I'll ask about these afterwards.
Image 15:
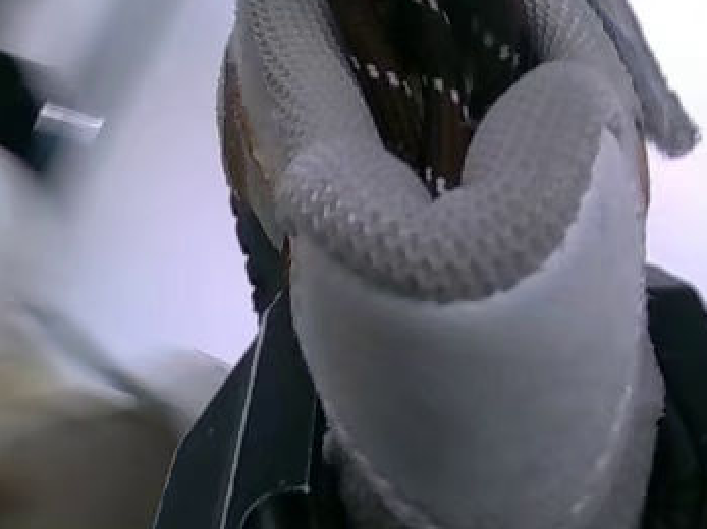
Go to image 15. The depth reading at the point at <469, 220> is 6 centimetres.
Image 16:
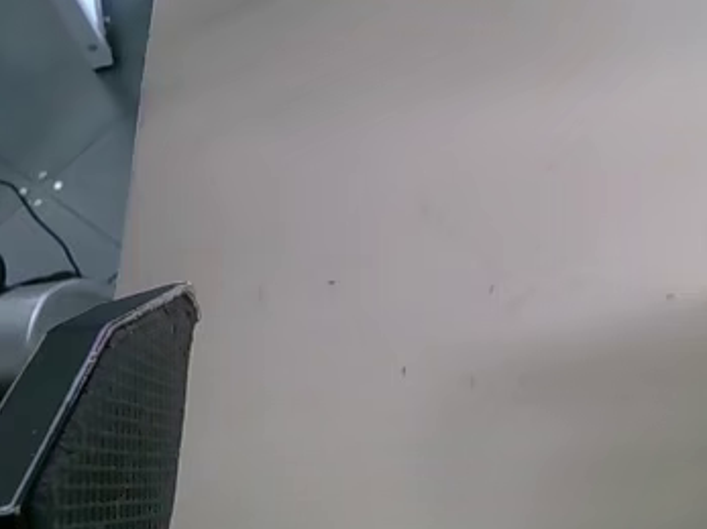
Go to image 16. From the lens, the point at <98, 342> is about 8 centimetres away.
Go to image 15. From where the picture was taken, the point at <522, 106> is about 6 centimetres away.
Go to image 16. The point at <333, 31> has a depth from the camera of 35 centimetres.
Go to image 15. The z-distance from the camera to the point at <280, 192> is 6 centimetres.
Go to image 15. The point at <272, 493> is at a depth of 6 centimetres.
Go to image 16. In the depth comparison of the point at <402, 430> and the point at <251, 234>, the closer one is the point at <402, 430>.
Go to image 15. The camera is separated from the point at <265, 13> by 8 centimetres.
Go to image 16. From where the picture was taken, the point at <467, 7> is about 34 centimetres away.
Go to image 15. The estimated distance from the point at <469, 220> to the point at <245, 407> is 3 centimetres.
